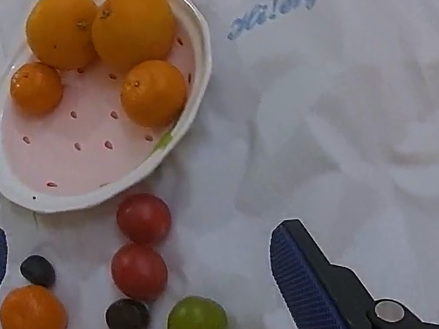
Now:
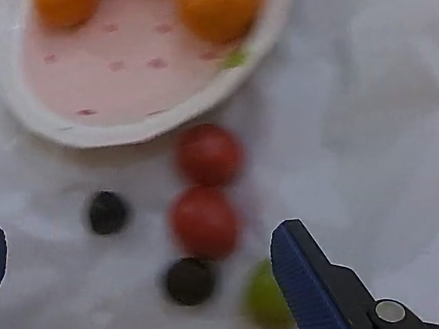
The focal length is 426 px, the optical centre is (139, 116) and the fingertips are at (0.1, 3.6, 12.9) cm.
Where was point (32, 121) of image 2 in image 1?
[8, 193]
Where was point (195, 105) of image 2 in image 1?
[131, 178]
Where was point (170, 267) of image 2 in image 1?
[110, 308]
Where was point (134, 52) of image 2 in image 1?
[89, 135]
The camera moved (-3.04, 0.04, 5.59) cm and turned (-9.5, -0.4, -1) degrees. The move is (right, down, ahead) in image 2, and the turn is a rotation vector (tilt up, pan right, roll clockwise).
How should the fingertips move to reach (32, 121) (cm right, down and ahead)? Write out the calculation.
Match in image 1: (8, 193)
Lens distortion: too large to triangulate
Estimated depth ≈ 24.0 cm
Right of the camera = (x − centre x) × depth / focal length = (32 − 139) × 24.0 / 426 = -6.0 cm
Down from the camera = (y − centre y) × depth / focal length = (121 − 116) × 24.0 / 426 = 0.3 cm
Offset = (right, down, depth) − fingertips = (-6.0, 0.3, 24.0) − (0.1, 3.6, 12.9) = (-6.1, -3.3, 11.1) cm
Is that point where the fingertips would close? no
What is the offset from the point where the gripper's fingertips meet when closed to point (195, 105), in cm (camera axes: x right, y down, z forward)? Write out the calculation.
Match in image 1: (131, 178)
Lens distortion: small
With the camera's turn undone = (131, 178) rotated by (9.5, 0.4, 1) degrees = (134, 107)
Disparity in x = 134 − 195 = -61 px
Pixels from centre = 134 − 139 = -5 px
Depth = (focal length × move right − pixels from centre × move ahead) / disparity = (426 × (-3.04) − (-5) × 5.59) / (-61) = (-1295.04 − (-27.95)) / (-61) = -1267.09 / (-61) = 20.8 cm
Right of the camera = (x − centre x) × depth / focal length = (195 − 139) × 20.8 / 426 = 2.7 cm
Down from the camera = (y − centre y) × depth / focal length = (105 − 116) × 20.8 / 426 = -0.5 cm
Offset = (right, down, depth) − fingertips = (2.7, -0.5, 20.8) − (0.1, 3.6, 12.9) = (2.6, -4.1, 7.9) cm
Is that point where the fingertips would close? no
